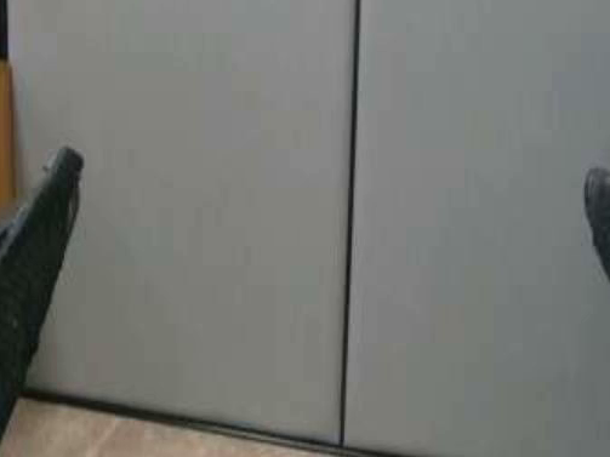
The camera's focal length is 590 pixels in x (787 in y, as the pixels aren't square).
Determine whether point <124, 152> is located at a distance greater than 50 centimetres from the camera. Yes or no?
yes
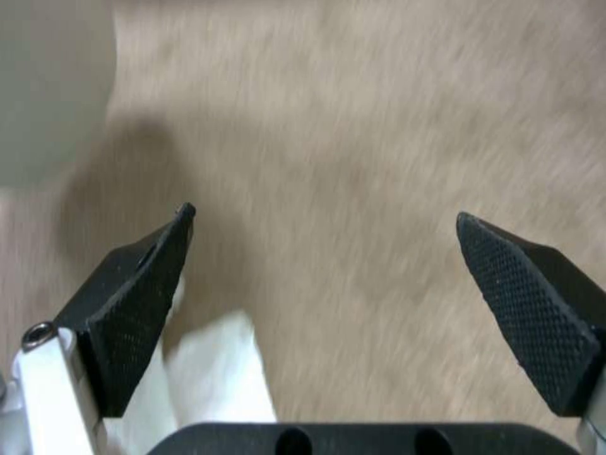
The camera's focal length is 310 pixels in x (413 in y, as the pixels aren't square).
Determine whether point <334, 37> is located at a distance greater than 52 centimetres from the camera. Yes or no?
no
